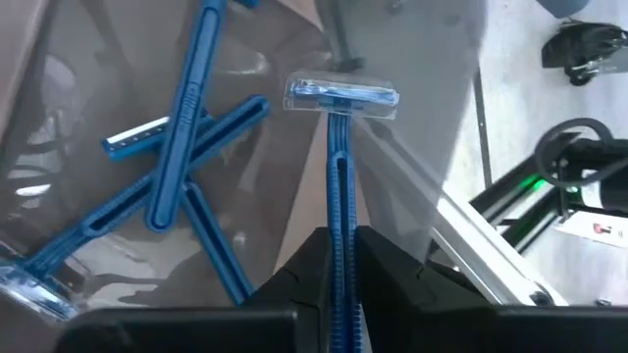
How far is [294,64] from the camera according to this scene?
167 mm

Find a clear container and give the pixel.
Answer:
[59, 117]

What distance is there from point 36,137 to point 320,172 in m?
0.12

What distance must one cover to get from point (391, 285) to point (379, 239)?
2.7 centimetres

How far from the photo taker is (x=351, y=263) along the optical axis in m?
0.10

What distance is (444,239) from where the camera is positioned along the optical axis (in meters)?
0.17

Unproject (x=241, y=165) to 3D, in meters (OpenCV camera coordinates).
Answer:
(-0.037, -0.007, 0.158)

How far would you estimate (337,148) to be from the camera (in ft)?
0.38

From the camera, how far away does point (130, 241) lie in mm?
136

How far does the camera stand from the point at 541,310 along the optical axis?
35mm

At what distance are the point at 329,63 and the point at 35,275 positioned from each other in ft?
0.53

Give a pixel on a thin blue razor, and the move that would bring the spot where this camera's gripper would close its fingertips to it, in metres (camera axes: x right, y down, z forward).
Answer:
(340, 147), offset (-0.001, -0.031, 0.007)

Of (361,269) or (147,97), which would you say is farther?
(147,97)

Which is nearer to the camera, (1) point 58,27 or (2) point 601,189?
(1) point 58,27

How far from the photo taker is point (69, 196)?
0.12 m

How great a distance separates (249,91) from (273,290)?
0.379 feet

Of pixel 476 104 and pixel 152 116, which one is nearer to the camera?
pixel 152 116

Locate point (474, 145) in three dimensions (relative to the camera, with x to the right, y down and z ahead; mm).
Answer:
(869, -188, 1739)

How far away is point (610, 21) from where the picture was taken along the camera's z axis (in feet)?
6.57
